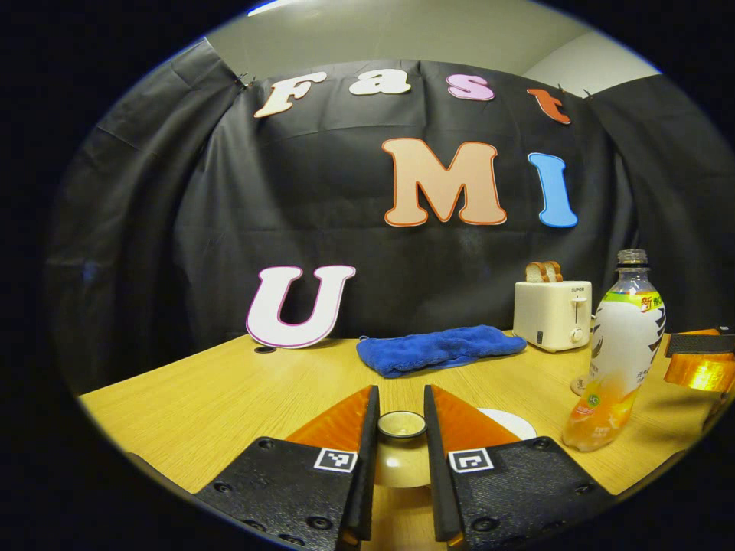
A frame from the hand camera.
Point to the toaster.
(553, 314)
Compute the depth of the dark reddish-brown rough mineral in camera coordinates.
Not in this picture
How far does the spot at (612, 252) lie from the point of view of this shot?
~0.464 meters
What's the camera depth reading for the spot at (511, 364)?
~0.351 meters
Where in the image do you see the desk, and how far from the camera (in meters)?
(220, 398), 0.253 meters
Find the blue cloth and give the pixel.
(441, 348)
